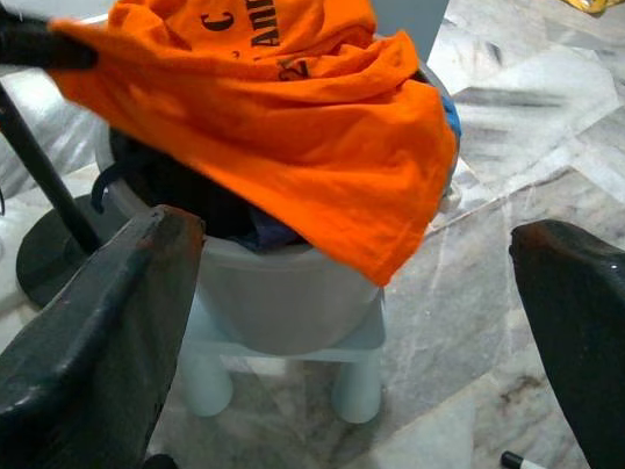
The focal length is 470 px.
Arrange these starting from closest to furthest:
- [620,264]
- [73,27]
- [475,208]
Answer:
[620,264] → [73,27] → [475,208]

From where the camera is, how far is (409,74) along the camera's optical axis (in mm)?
358

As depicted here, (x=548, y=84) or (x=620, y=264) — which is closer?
(x=620, y=264)

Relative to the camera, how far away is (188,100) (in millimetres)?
315

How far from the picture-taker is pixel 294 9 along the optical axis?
334mm

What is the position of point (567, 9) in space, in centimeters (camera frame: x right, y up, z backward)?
(85.5, 75.4, -152.9)

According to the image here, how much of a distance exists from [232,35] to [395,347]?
2.194 ft

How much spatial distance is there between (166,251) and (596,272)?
0.069 m

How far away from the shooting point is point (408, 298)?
91.9cm

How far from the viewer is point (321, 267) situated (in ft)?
1.120

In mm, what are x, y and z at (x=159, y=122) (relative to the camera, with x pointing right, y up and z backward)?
(-105, 77, -322)

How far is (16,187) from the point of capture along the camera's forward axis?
1.076 meters

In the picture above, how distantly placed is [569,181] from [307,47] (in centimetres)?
98.0

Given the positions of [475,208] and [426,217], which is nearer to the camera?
[426,217]

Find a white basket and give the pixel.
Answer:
[281, 287]

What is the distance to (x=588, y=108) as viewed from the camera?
124.9 cm

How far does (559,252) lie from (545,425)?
852 millimetres

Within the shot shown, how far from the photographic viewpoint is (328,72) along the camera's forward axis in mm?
329
